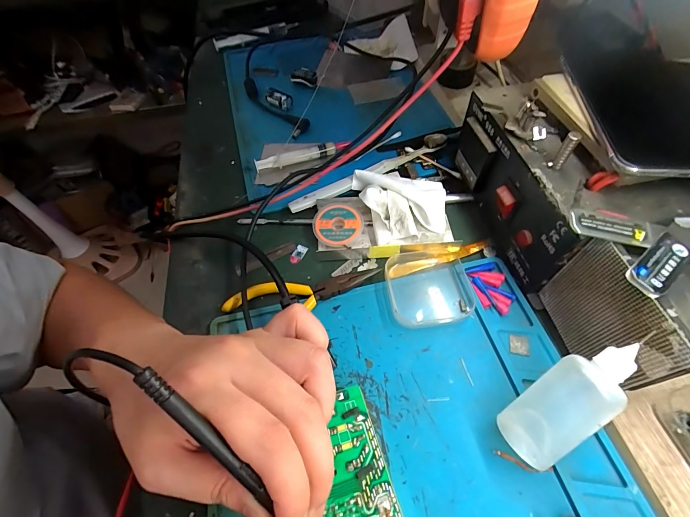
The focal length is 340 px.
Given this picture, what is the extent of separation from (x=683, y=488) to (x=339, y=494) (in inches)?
8.20

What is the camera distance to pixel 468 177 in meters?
0.31

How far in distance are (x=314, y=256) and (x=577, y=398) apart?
21.1cm

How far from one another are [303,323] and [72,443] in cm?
28.4

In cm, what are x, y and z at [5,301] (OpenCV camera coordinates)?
(-23.3, 3.0, 23.1)

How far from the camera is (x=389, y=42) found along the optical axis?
0.47 m

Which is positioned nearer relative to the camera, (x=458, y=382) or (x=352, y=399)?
(x=352, y=399)

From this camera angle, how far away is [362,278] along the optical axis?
0.28m

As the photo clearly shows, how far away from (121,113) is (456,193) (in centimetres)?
91.7

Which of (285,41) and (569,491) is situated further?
(285,41)

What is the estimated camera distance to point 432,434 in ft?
0.72

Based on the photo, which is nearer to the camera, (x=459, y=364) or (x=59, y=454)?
(x=459, y=364)

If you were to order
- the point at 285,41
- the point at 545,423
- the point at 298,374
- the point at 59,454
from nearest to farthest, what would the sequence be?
the point at 298,374, the point at 545,423, the point at 59,454, the point at 285,41

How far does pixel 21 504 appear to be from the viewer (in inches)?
8.89

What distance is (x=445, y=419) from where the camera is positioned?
0.23m

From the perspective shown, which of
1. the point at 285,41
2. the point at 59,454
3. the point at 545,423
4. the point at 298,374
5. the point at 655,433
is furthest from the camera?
the point at 285,41

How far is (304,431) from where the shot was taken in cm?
15.3

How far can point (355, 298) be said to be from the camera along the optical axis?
0.28 m

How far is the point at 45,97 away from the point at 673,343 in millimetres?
1220

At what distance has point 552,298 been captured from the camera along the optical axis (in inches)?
9.83

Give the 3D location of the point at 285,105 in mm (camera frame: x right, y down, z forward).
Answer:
(-75, -192, 424)

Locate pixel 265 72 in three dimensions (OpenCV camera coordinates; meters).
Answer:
(-0.116, -0.271, 0.491)

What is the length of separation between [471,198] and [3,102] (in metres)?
1.15
